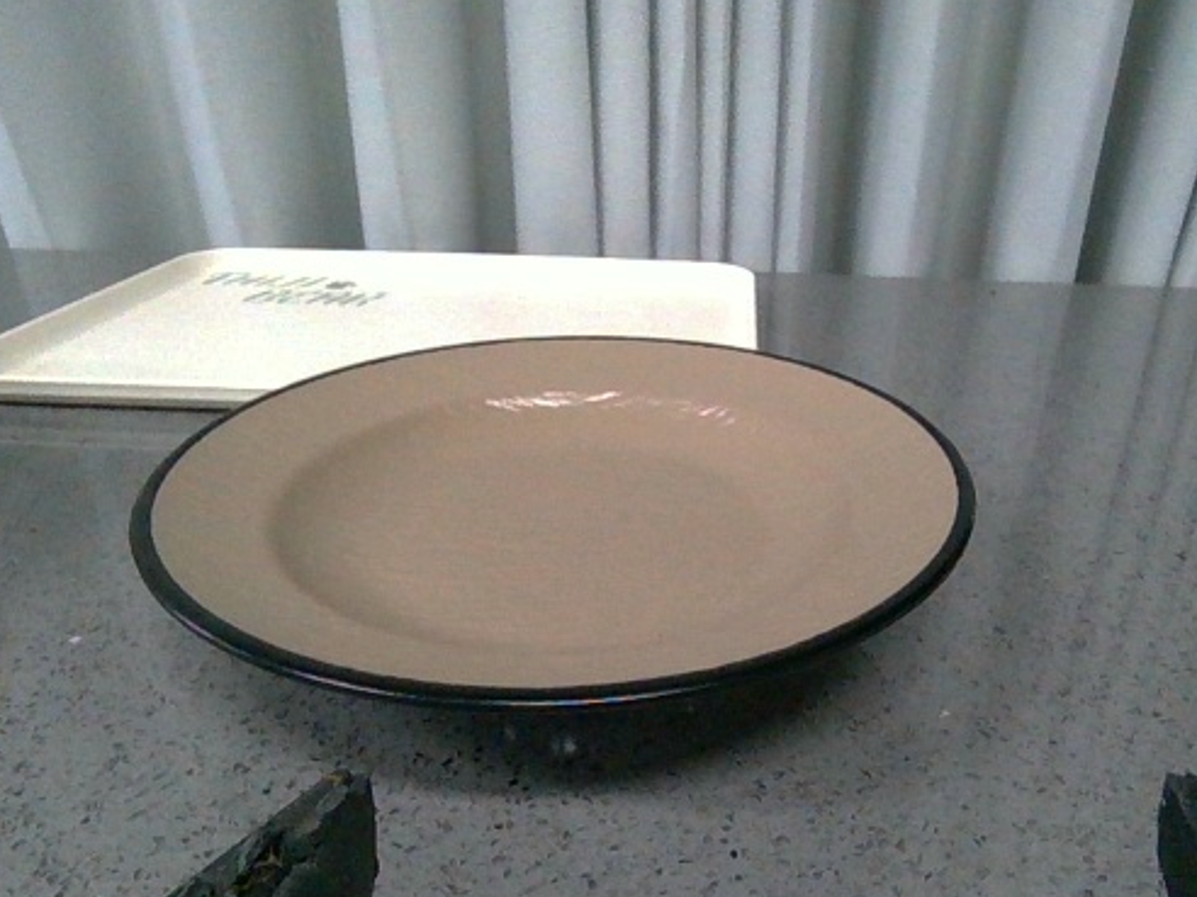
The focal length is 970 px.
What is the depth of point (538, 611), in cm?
27.2
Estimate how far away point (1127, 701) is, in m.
0.263
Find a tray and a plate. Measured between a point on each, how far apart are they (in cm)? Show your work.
Tray: at (215, 329), depth ~ 53.9 cm
Plate: at (524, 523), depth ~ 30.8 cm
Offset across the image ~ 24.2 cm
Depth offset = 53.9 - 30.8 = 23.1 cm
Distance = sqrt(offset across the image**2 + depth offset**2) = sqrt(24.2**2 + 23.1**2) = 33.5 cm
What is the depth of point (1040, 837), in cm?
21.8
